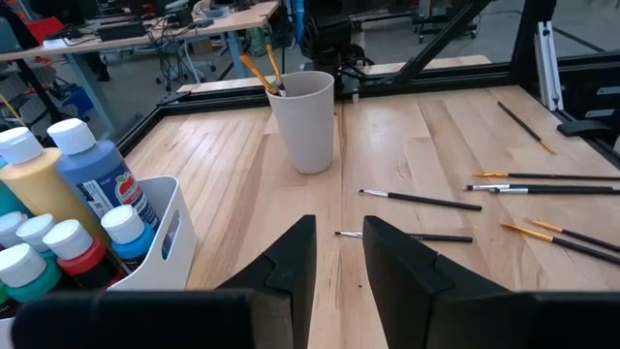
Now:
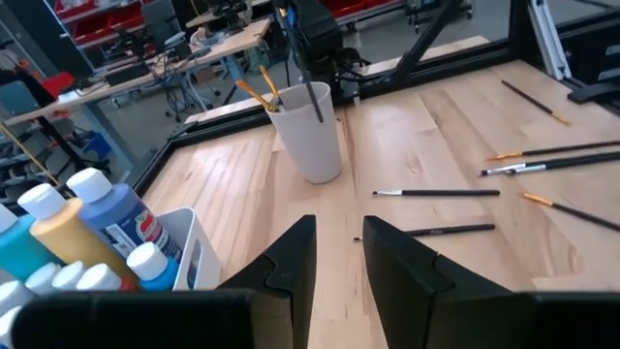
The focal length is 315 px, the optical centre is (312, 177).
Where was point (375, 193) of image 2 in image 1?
[361, 191]
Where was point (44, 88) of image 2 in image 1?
[28, 30]
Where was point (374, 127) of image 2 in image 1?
[369, 126]
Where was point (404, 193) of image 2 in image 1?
[390, 195]
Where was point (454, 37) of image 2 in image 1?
[457, 53]
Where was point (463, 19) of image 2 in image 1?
[466, 38]
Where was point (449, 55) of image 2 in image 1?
[452, 69]
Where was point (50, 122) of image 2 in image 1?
[30, 67]
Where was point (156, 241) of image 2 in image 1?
[134, 205]
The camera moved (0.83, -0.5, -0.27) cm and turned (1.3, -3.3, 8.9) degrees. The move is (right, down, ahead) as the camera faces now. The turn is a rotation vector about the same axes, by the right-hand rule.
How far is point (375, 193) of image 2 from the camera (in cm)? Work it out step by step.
Match in image 1: (361, 191)
Lens distortion: small
Without the rotation = (361, 191) rotated by (-1.3, 3.3, -8.9) degrees = (382, 189)
Disparity in x = 382 − 375 = 7 px, too small to triangulate
Depth ≈ 39.5 cm
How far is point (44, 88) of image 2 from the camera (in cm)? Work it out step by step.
Match in image 1: (28, 30)
Lens distortion: small
Without the rotation = (28, 30) rotated by (-1.3, 3.3, -8.9) degrees = (44, 87)
Disparity in y = 87 − 88 = -1 px, too small to triangulate
Depth ≈ 204.1 cm
